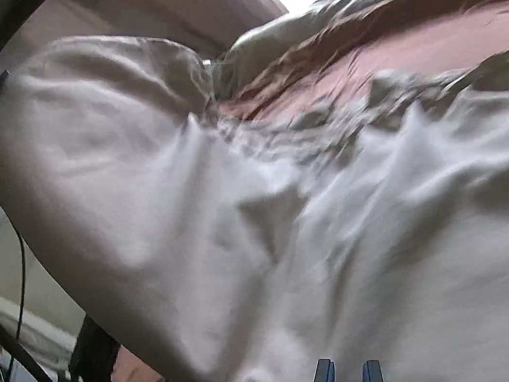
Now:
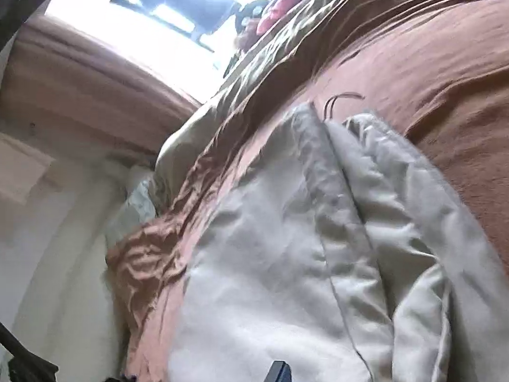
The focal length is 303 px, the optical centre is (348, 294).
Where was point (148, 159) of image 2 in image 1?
[211, 47]
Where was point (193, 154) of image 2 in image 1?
[279, 49]
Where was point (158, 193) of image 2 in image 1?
[222, 80]
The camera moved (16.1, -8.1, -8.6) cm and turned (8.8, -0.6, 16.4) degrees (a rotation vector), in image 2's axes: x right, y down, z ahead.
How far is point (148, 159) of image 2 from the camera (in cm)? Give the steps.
Same point in image 1: (211, 47)
Lens distortion: too large to triangulate
Depth: about 138.9 cm
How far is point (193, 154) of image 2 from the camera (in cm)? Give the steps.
Same point in image 1: (279, 49)
Lens distortion: too large to triangulate
Depth: about 102.5 cm
